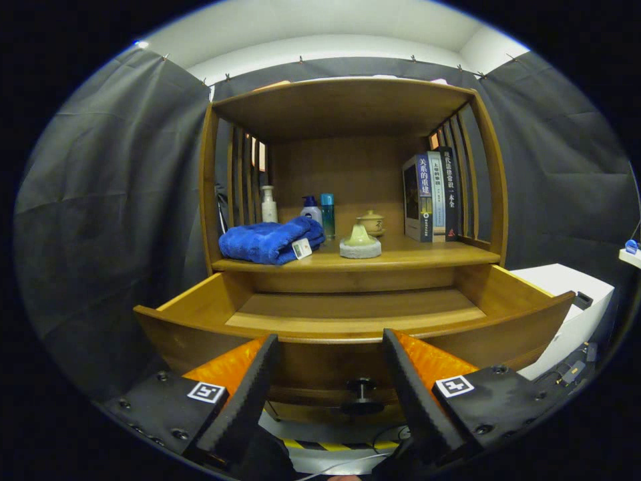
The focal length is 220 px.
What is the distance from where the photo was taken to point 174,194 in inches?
34.66

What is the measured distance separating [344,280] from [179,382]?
44.0 cm

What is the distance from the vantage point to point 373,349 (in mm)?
143

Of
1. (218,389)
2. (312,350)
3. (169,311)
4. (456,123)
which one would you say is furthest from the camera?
(456,123)

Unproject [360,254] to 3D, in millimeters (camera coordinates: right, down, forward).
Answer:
(70, 28, 372)

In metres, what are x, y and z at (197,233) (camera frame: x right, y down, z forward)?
(-0.656, -0.049, 1.041)

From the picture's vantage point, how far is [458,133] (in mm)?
390

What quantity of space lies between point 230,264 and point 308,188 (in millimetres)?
417

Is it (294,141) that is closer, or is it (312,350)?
(312,350)

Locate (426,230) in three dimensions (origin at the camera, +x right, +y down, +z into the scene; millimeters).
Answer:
(258, -29, 488)

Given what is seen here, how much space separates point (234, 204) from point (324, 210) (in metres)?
0.250

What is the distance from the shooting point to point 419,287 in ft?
1.543

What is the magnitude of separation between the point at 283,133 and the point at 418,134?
430 millimetres

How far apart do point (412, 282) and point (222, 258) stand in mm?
427

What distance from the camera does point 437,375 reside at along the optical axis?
75mm

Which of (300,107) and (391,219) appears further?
(391,219)

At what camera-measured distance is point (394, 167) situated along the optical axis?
25.26 inches

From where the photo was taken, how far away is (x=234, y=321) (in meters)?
0.380

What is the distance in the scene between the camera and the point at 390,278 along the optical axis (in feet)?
1.553

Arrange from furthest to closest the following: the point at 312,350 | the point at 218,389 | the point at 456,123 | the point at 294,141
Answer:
the point at 294,141, the point at 456,123, the point at 312,350, the point at 218,389

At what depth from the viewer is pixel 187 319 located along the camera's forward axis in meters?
0.269

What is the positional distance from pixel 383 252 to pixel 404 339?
0.988ft

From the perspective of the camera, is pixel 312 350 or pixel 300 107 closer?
pixel 312 350
